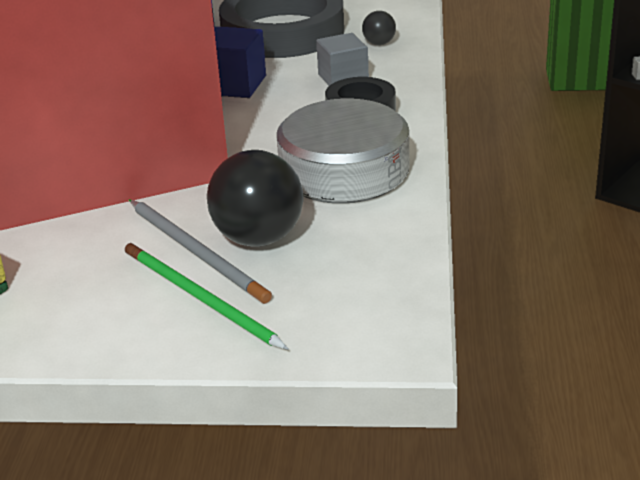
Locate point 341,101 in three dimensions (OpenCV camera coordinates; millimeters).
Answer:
(14, -92, 754)

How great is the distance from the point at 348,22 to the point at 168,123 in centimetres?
29.6

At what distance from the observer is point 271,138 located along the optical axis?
2.592ft

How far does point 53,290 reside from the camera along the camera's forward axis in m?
0.649

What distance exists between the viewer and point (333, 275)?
647 mm

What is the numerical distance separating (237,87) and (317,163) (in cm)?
17.0

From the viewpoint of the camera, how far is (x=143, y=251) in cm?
66.5

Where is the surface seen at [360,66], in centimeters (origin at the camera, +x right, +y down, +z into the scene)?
(3.0, -12.9, 84.7)

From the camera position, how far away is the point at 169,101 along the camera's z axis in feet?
2.305

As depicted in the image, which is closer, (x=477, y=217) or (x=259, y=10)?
(x=259, y=10)

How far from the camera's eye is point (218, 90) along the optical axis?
2.332 feet

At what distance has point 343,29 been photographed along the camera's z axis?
3.068 ft

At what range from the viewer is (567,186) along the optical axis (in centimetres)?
236.4

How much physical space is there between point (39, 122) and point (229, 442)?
1.157 meters

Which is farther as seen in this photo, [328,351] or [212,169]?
[212,169]

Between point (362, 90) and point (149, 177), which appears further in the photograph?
point (362, 90)

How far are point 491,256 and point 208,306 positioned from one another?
5.191 feet
